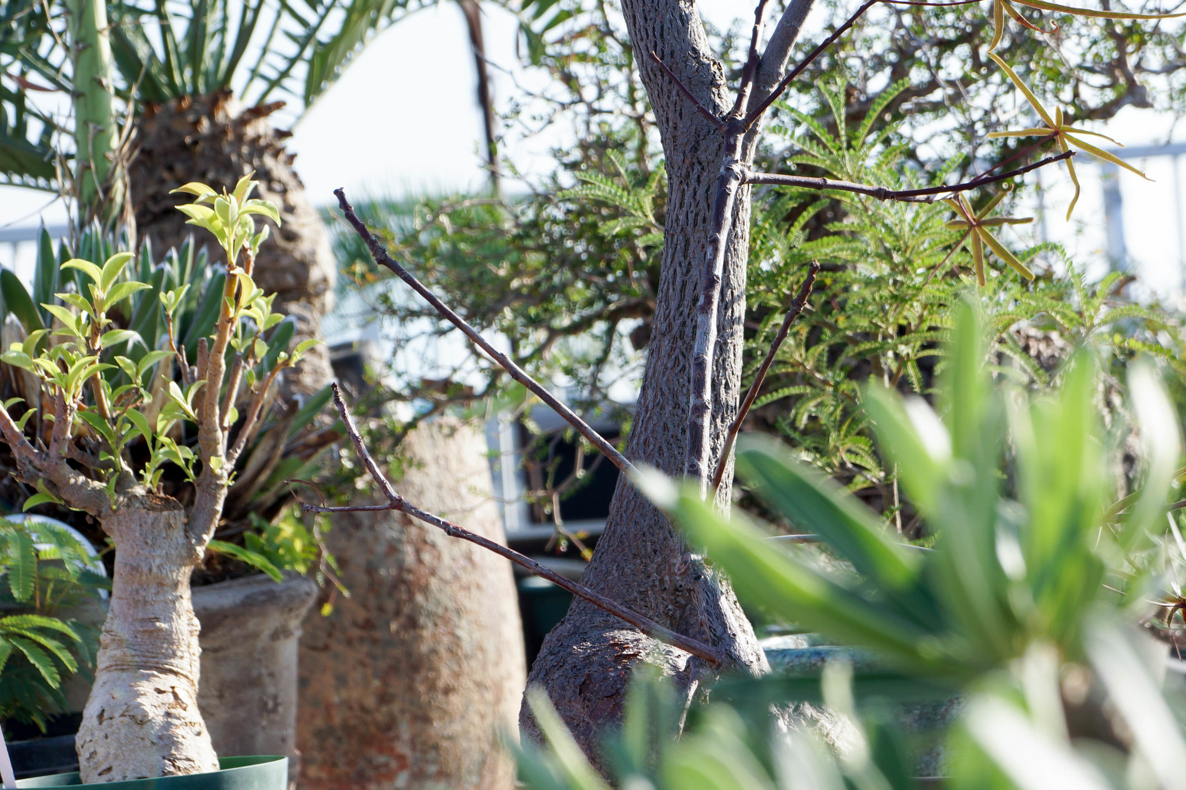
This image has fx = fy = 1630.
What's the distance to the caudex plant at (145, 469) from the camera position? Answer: approx. 93.2 centimetres
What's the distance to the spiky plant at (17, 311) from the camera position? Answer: approx. 115.5 centimetres
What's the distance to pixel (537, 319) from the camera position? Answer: approx. 136.2 centimetres
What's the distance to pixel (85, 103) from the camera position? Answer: approx. 128.8 centimetres
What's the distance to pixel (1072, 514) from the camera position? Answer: approx. 47.4 centimetres
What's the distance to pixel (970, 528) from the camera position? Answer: approx. 47.8 centimetres
